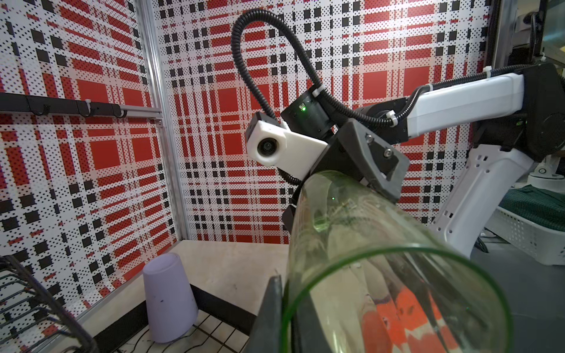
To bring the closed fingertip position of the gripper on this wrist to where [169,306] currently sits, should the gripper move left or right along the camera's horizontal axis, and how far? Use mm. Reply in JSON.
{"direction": "left", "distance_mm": 214}

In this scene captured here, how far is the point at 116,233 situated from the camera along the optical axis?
0.59m

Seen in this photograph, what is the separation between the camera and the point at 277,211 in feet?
2.44

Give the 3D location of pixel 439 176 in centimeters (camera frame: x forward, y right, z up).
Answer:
(62.8, 48.8, -0.5)

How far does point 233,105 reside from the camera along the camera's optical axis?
683 millimetres

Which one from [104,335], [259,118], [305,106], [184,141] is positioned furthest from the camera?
[184,141]

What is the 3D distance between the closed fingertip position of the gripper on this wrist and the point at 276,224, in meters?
0.67

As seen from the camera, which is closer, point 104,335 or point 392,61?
point 104,335

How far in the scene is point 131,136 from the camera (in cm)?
61.8

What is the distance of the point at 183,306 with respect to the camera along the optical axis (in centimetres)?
38.1

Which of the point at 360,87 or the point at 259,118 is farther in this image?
the point at 360,87

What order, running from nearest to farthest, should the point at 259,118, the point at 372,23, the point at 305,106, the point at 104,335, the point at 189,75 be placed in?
the point at 259,118 → the point at 305,106 → the point at 104,335 → the point at 372,23 → the point at 189,75

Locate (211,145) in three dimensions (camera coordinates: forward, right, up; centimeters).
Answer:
(73.0, -27.3, 10.2)

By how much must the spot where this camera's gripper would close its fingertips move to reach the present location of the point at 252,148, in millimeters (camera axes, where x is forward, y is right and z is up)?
(104, -33, 75)

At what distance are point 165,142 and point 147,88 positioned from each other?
6.89 inches

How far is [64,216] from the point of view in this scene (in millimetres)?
469

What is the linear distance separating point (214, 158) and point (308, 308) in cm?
72.9

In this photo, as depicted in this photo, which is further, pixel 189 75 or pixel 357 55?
pixel 189 75

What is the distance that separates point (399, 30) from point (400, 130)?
0.46 m

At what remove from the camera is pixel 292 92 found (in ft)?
2.10

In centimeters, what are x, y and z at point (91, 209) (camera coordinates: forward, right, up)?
(52.2, -51.3, -8.6)

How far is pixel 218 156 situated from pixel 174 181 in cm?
20.7

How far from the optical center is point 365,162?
150 millimetres

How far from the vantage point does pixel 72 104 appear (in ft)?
1.45

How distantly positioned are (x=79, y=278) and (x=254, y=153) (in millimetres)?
636

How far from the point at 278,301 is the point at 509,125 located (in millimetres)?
446

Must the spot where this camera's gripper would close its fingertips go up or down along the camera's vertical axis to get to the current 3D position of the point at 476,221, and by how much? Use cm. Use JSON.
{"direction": "down", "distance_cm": 2.5}
